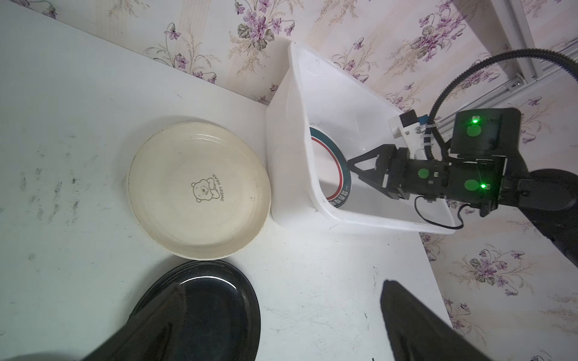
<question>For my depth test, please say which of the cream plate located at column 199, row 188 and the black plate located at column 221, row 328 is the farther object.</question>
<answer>The farther one is the cream plate.</answer>
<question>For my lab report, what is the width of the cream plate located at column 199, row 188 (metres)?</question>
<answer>Around 0.193 metres, I'd say.</answer>
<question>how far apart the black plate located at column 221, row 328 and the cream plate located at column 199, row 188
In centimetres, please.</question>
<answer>Roughly 17.8 centimetres in a straight line.</answer>
